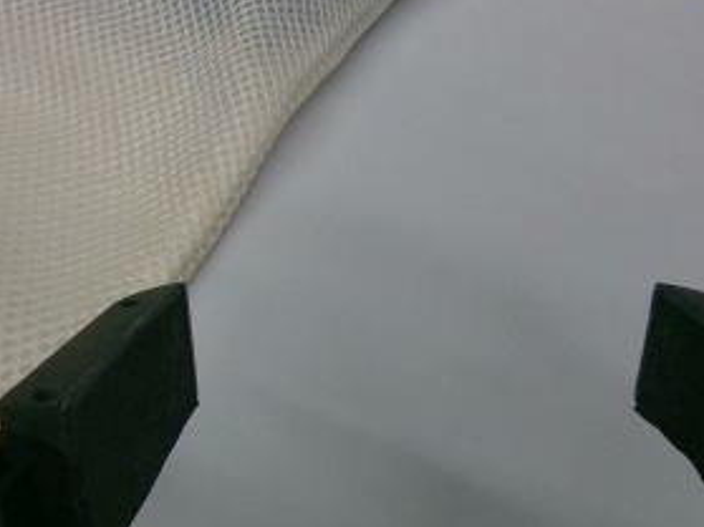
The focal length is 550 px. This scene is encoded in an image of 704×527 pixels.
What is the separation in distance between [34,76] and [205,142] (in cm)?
6.8

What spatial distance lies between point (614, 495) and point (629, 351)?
4.3cm

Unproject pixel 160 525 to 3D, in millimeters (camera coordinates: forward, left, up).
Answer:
(112, 39, -54)

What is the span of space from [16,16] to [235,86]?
8.7cm

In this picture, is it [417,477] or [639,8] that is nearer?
[417,477]

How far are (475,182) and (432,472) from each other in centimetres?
10.2

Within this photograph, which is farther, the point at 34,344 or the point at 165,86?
the point at 165,86

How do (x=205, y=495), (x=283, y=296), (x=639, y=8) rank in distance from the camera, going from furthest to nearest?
1. (x=639, y=8)
2. (x=283, y=296)
3. (x=205, y=495)

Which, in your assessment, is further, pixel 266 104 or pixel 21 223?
pixel 266 104

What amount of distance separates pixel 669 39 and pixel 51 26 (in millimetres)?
280

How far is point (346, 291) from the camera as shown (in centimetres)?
15.5

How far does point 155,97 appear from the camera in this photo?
19.0 centimetres

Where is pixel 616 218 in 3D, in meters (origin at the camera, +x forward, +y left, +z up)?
(0.186, -0.091, 0.016)

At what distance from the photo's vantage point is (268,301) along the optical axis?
0.490 ft

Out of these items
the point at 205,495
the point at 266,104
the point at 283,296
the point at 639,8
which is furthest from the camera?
the point at 639,8

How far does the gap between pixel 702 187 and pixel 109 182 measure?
20.8 centimetres

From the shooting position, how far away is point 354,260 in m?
0.16

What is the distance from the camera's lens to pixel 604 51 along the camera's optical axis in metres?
0.26

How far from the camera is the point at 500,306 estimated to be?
0.16 m

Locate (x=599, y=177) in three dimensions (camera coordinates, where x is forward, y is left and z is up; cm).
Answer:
(19.8, -9.1, 3.1)

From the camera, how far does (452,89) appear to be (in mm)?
221

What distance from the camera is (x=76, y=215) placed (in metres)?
0.16

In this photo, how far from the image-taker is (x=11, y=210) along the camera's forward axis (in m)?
0.15
